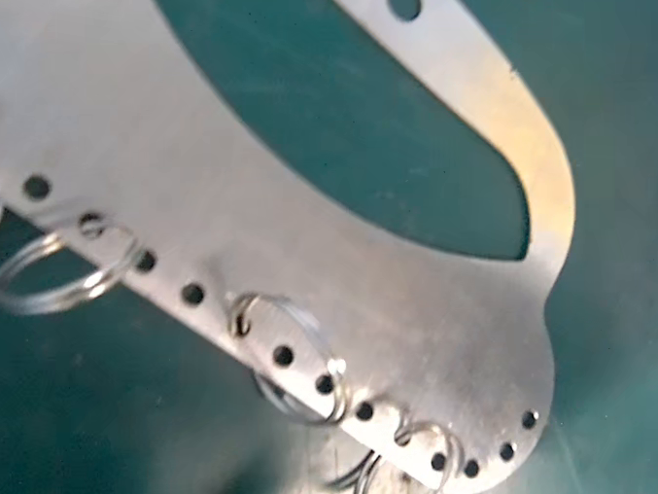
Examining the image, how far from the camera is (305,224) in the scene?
0.126 metres

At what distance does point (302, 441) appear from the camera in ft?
0.411

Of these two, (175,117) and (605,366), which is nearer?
(175,117)

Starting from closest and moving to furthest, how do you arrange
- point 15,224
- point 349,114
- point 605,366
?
point 15,224
point 349,114
point 605,366

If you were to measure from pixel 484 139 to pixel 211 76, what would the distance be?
0.060m

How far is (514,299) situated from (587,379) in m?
0.028

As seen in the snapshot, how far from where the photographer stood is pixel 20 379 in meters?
0.108

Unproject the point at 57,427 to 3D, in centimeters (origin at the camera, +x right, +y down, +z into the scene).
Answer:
(-4.5, 2.8, 11.0)

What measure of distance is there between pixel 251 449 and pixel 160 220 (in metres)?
0.043

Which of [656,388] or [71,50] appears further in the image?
[656,388]

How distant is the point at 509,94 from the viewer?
0.469 feet

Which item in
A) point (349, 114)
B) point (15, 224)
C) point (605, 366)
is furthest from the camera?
point (605, 366)

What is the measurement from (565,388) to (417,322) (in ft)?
0.137

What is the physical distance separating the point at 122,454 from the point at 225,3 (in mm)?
77

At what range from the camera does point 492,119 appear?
141 millimetres

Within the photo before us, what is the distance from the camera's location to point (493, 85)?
5.57 inches

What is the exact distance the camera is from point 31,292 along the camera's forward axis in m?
0.109

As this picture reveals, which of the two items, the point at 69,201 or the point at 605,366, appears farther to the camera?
the point at 605,366

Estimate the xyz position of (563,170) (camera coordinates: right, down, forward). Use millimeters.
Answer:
(54, -16, 148)

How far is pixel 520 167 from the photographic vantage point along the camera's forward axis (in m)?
0.144

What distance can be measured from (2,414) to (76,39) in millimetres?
59

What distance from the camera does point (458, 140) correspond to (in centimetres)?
13.9

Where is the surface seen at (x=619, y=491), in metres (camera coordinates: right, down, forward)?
(0.070, 0.055, 0.154)
